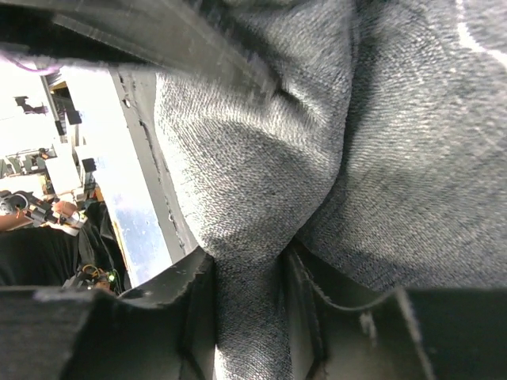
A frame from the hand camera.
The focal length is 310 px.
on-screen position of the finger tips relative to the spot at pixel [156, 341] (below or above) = above
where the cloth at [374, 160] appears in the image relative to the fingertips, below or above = above
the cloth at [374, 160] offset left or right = 4.0 centimetres to the right
